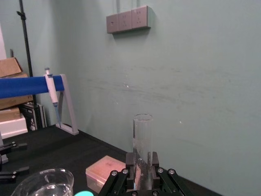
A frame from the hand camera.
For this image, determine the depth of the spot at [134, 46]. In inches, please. 32.7 in
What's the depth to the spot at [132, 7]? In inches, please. 31.2 in
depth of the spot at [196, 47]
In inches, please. 25.4 in
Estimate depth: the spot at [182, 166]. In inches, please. 31.1 in
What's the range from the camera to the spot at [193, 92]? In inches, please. 27.1 in
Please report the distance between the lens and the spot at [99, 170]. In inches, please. 16.5 in
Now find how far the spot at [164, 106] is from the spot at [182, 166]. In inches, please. 12.3 in
